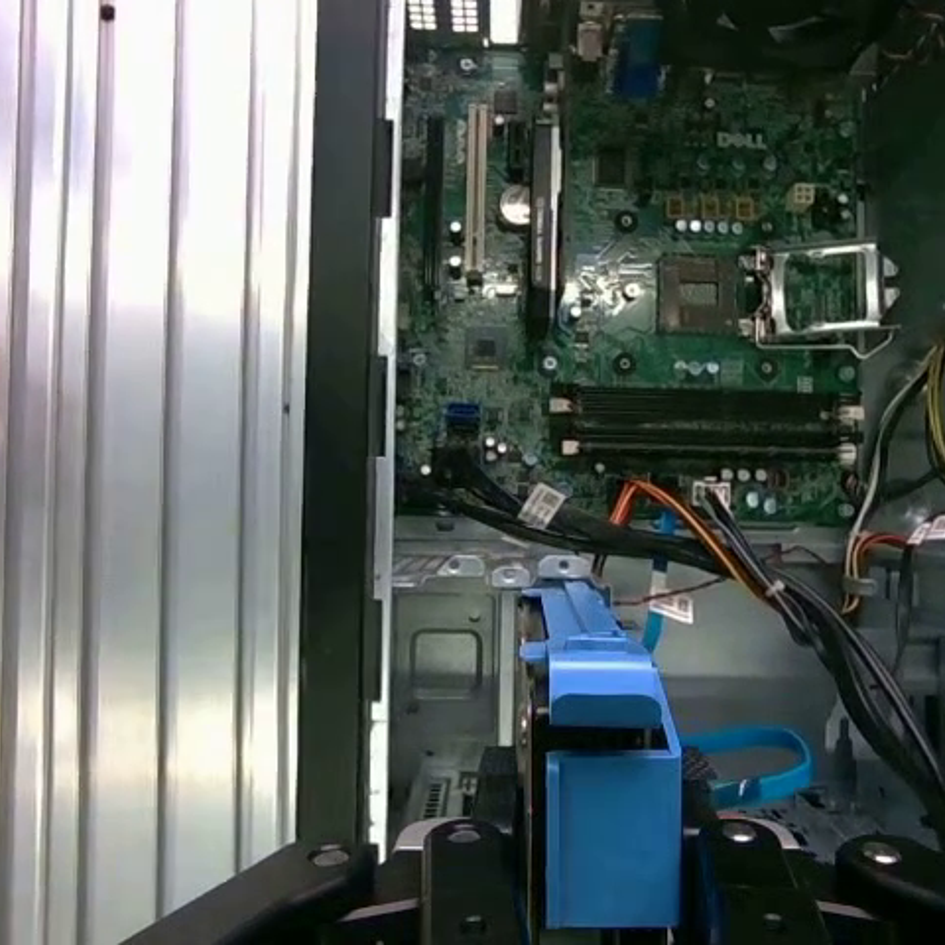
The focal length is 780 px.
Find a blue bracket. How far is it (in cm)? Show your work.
Location: (613, 802)
Opposite edges: (546, 761), (679, 749)
Span in pixels = √((679 − 546)² + (761 − 749)²) = 134 px
Physical span ≈ 2.1 cm
Distance from the camera = focal length × physical span ÷ span in pixels = 780 × 2.1 ÷ 134 = 12.2 cm
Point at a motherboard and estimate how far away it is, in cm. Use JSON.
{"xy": [595, 195], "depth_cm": 40.6}
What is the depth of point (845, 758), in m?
0.42
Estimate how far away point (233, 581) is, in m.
0.41
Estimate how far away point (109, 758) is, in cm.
40.1
